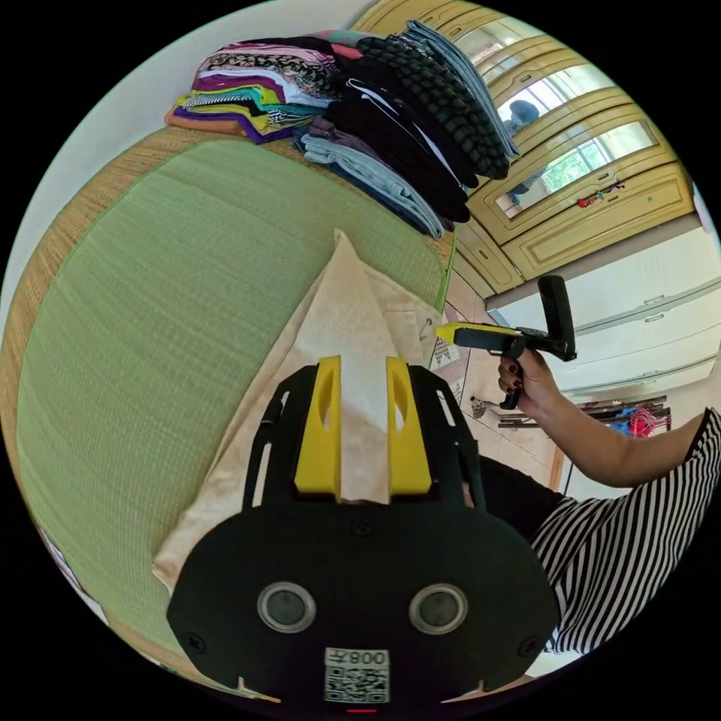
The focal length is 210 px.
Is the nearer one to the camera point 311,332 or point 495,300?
point 311,332

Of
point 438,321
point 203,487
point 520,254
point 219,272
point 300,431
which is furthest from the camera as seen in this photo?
point 520,254

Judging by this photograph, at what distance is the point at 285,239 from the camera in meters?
0.30

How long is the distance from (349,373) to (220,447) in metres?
0.20

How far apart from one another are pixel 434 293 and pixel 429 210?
8.83 inches

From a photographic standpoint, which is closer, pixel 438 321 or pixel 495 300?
pixel 438 321

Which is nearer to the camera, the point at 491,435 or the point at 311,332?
the point at 311,332

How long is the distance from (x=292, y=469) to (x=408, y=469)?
0.132 feet

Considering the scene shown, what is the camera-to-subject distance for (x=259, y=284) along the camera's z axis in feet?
0.90

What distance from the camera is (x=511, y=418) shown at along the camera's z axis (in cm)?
143.4

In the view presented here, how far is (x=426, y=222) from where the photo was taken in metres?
0.45

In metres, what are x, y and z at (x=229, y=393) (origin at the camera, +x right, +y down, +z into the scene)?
(-0.169, 0.032, 0.230)

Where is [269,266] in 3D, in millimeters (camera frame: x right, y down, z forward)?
(-148, -156, 284)

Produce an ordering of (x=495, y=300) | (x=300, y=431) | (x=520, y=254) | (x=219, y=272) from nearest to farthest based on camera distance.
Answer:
(x=300, y=431) → (x=219, y=272) → (x=520, y=254) → (x=495, y=300)

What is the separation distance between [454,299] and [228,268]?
5.154 feet

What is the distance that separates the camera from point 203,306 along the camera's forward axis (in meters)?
0.23

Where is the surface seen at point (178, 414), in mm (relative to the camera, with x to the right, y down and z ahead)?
(-230, 58, 195)

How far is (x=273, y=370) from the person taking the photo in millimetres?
260

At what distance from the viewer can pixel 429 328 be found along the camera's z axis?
0.39m

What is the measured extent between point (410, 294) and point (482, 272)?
1.55 m

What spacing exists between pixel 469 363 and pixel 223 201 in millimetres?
1577

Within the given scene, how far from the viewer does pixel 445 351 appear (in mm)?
1320

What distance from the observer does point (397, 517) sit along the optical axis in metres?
0.05
